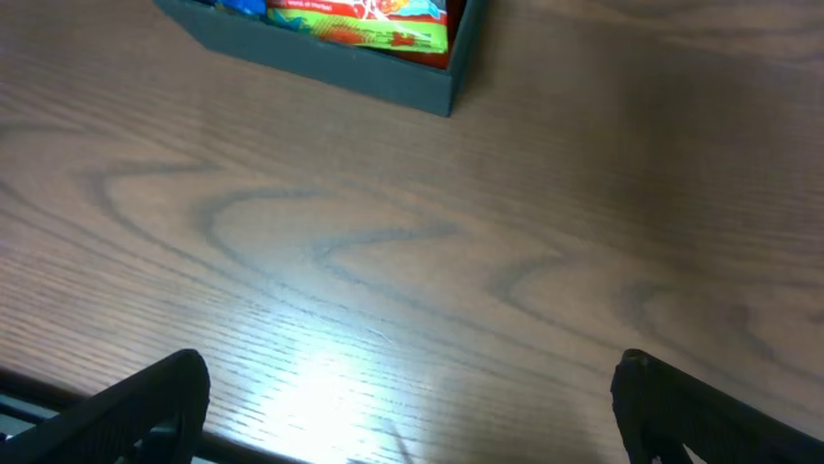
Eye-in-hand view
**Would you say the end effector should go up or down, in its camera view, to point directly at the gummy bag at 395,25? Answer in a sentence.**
That's a move up.

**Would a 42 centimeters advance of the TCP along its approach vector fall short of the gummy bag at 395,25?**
No

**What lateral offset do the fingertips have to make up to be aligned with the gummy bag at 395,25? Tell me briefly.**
Best guess: 0.8 centimeters left.

